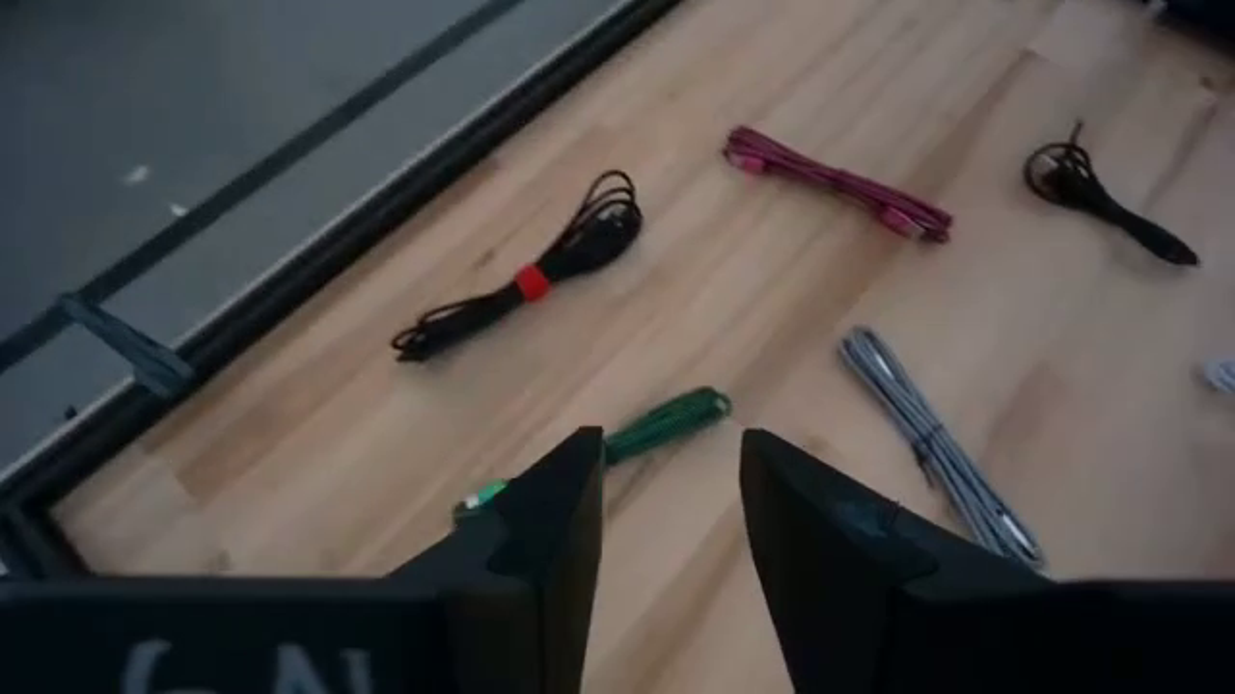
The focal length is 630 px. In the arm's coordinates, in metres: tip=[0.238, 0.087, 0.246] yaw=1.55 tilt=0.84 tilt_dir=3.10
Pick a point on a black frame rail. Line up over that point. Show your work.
Black frame rail: pixel (41, 558)
Going straight down, the gripper lands at: (632, 616)
Gap right in the picture ≈ -0.329 m
Gap up in the picture ≈ 0.028 m
Picture right, in the arm's axes = (cos(yaw), sin(yaw)) = (cos(1.55), sin(1.55)) = (0.021, 1.000)
Picture up, in the arm's axes = (-sin(yaw), cos(yaw)) = (-1.000, 0.021)
Move = gap right × picture right + gap up × picture up = -0.329 × (0.021, 1.000) + 0.028 × (-1.000, 0.021) = (-0.035, -0.328) m
Target = tip + move = (0.238, 0.087) + (-0.035, -0.328) = (0.203, -0.241) m
Length of the move = √((-0.035)² + (-0.328)²) = 0.330 m
Lined up before moving (within 0.02 m)? 0.330 ≥ 0.02, so no
